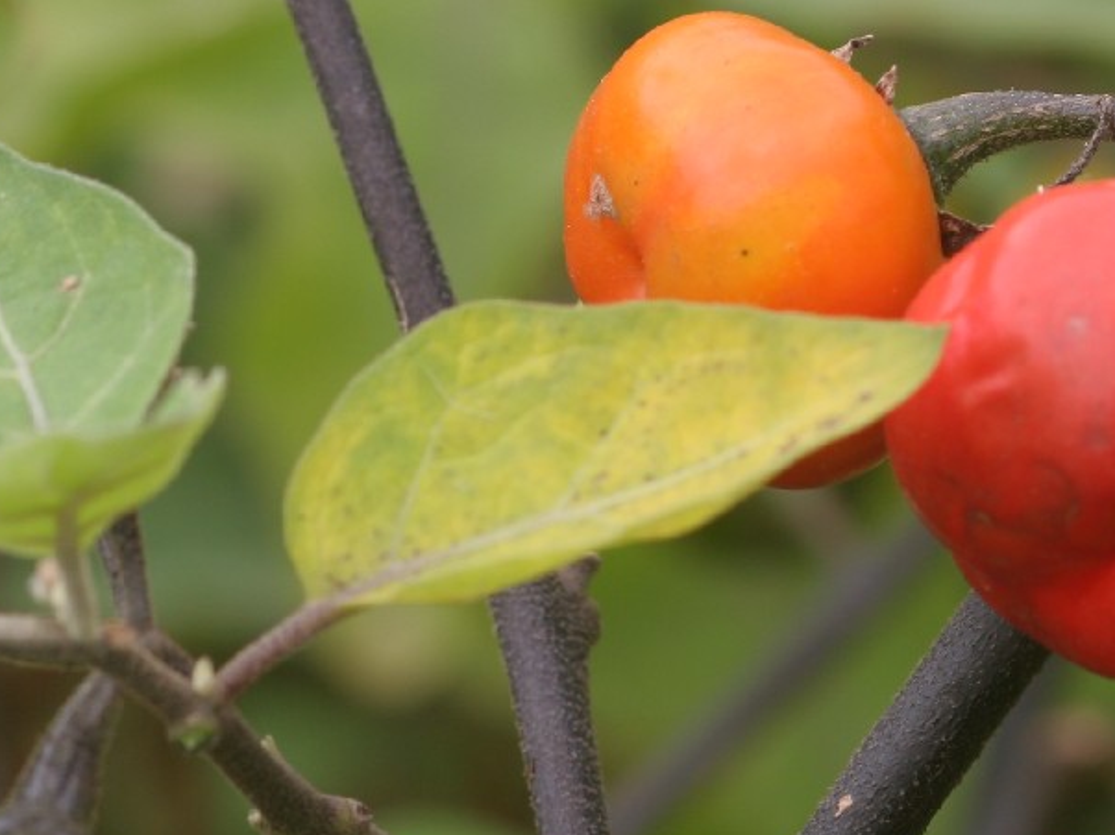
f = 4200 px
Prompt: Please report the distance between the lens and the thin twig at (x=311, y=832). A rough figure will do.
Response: 30 cm.

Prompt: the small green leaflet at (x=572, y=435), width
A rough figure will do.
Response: 2 cm.

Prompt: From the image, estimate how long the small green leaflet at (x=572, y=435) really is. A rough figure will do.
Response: 5 cm.

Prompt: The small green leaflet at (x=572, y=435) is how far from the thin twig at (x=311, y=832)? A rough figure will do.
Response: 3 cm.

